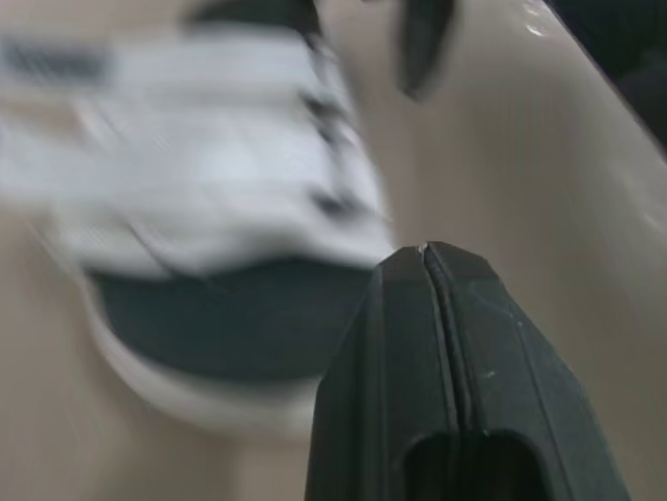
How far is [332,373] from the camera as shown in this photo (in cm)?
6.8

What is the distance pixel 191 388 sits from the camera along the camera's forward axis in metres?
0.15

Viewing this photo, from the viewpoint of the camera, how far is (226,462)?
0.15 meters

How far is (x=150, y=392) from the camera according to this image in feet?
0.51

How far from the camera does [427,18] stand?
22.2cm

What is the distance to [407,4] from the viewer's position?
0.23 meters

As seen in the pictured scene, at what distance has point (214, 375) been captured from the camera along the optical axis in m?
0.15

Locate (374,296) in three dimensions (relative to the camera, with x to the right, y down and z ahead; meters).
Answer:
(0.005, 0.006, 0.073)

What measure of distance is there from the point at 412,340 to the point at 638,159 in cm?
23.8

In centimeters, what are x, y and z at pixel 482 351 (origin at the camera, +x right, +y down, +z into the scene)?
(1.7, 1.2, 6.3)

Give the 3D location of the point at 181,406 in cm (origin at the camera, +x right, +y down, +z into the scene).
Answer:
(-4.1, 4.2, 15.3)

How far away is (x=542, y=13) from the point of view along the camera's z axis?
0.47 metres

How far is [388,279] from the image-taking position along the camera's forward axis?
76mm
